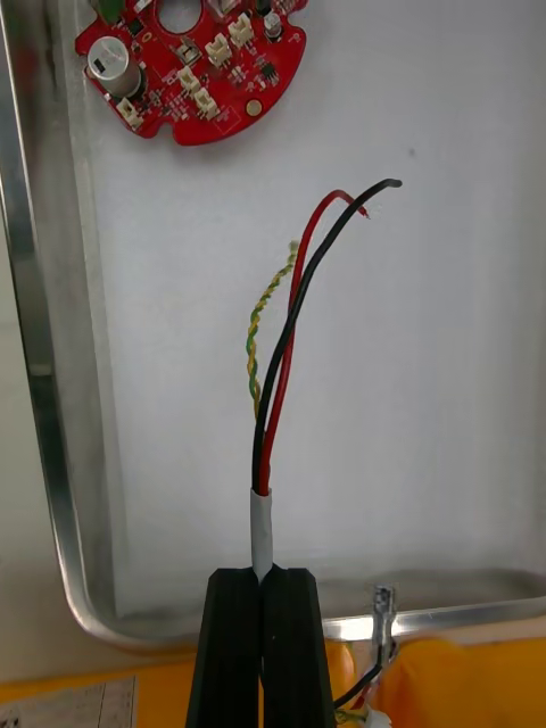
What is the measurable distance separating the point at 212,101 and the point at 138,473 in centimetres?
16.8

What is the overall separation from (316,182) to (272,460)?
5.17 inches

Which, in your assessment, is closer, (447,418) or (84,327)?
(84,327)

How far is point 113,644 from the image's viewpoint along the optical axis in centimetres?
20.5

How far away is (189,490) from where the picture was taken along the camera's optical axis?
0.725ft

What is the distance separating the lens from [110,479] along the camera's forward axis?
0.714 ft

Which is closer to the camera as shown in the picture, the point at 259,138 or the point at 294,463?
the point at 259,138

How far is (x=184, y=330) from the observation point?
20.7 centimetres

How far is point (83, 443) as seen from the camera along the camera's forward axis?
20.0 centimetres

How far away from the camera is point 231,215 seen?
0.20m

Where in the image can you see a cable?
[267,385]

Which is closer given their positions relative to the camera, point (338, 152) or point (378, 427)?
point (338, 152)

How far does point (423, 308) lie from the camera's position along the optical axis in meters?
0.21

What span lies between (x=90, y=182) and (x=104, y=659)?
0.798 ft

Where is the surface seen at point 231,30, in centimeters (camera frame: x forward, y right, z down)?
(17.2, -1.2, -12.9)

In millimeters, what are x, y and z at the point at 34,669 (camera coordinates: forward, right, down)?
(238, -123, 164)

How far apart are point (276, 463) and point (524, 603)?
0.14 m

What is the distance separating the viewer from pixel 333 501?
22.7cm
